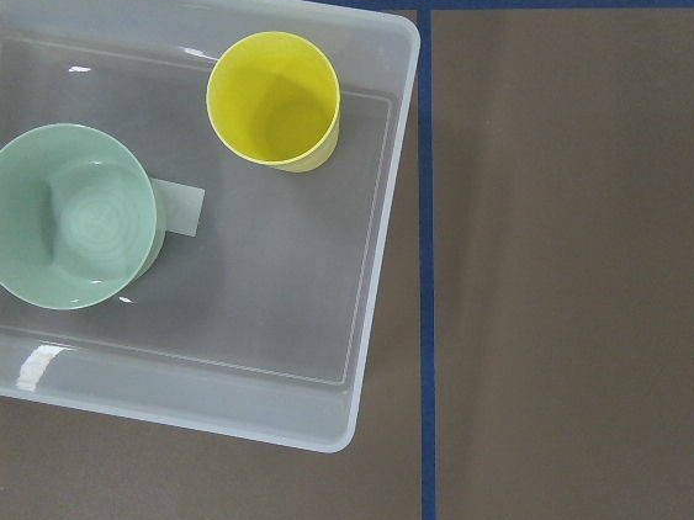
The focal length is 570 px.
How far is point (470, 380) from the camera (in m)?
0.410
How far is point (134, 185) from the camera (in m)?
0.413
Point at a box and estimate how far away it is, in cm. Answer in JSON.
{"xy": [247, 397], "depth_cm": 37.9}
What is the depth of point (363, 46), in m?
0.348
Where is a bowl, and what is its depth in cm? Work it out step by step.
Position in the image: (75, 218)
Endpoints: (83, 126), (83, 307)
Span in pixels = 307 − 126 = 181 px
True span ≈ 11.8 cm
Depth = focal length × true span / span in pixels = 570 × 11.8 / 181 = 37.2 cm
